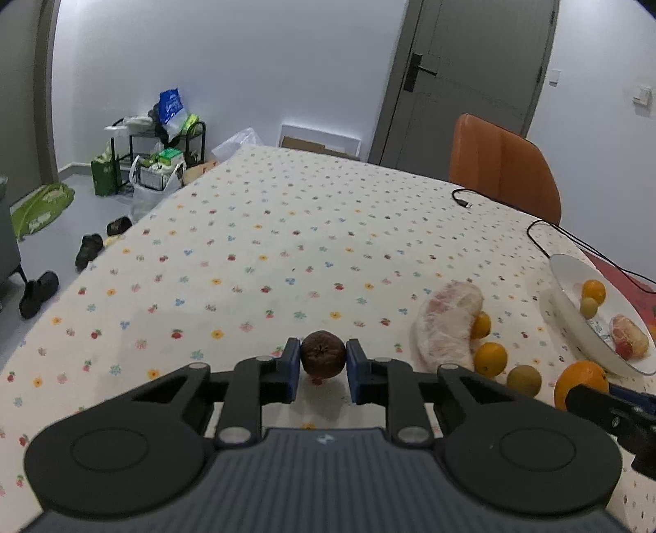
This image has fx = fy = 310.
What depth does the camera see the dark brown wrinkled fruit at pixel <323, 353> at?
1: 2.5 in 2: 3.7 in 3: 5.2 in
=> 3
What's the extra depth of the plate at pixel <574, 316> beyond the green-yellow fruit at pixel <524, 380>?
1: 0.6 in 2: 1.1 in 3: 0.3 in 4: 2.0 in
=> 4
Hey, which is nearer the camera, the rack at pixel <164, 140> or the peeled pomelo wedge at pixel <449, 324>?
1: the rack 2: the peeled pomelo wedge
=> 2
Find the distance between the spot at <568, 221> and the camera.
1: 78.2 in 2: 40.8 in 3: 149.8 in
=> 2
